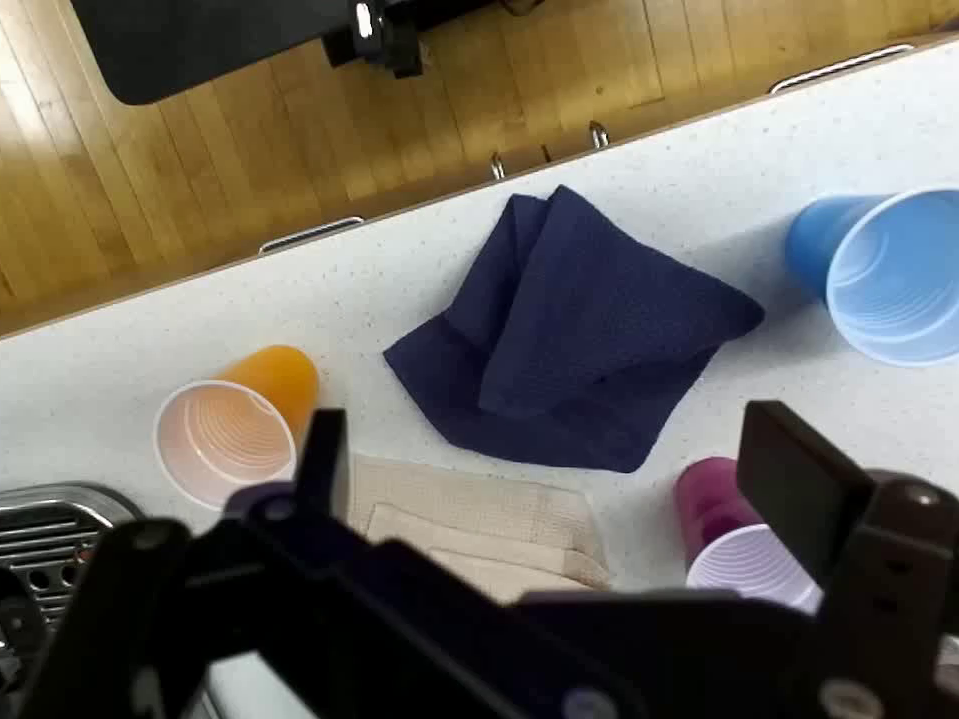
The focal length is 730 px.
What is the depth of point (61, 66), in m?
1.366
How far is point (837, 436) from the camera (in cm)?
51.1
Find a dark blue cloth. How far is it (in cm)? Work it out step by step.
Location: (590, 320)
Opposite edges: (478, 452), (647, 245)
Size in the image = √((647 - 478)² + (452 - 245)²) = 267 px
Actual size ≈ 18.2 cm
Distance from the camera = focal length · actual size / size in the image = 730 · 18.2 / 267 = 49.8 cm
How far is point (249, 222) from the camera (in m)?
1.391
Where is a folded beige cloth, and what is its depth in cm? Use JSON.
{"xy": [481, 511], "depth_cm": 56.5}
